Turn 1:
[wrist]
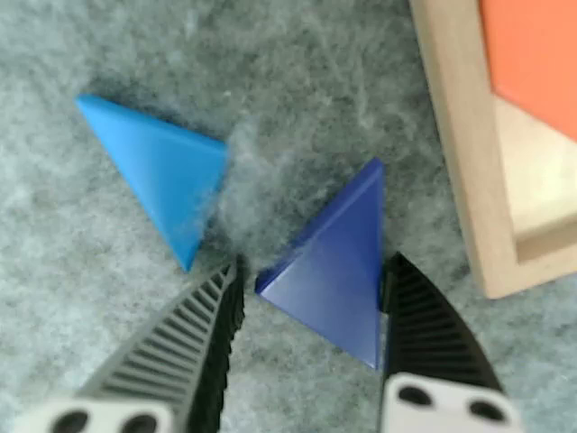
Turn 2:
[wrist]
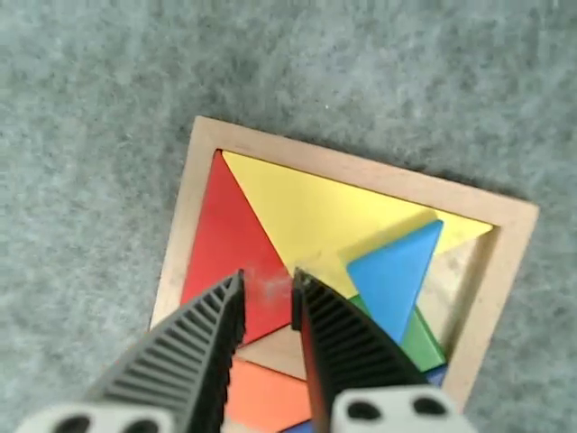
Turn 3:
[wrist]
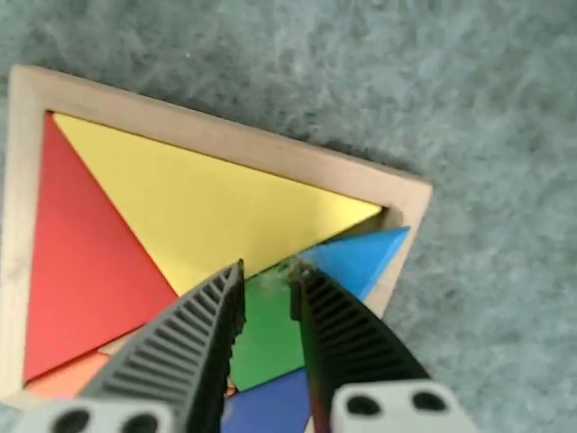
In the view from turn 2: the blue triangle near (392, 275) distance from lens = 14.1 centimetres
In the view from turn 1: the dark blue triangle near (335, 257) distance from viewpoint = 10.5 centimetres
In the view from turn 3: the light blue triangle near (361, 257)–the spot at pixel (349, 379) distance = 4.1 centimetres
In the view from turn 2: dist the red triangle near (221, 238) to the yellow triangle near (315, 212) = 3.7 centimetres
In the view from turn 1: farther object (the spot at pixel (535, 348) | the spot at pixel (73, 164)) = the spot at pixel (535, 348)
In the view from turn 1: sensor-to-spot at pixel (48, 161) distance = 9.6 centimetres
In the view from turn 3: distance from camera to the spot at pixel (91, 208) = 12.5 centimetres
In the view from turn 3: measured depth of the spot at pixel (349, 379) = 8.4 centimetres
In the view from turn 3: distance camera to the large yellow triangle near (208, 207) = 12.4 centimetres
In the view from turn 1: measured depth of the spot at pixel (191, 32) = 8.5 centimetres
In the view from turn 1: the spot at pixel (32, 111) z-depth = 9.1 centimetres
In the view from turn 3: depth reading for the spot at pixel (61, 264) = 13.2 centimetres
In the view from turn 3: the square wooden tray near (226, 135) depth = 11.6 centimetres
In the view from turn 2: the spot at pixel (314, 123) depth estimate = 13.8 centimetres
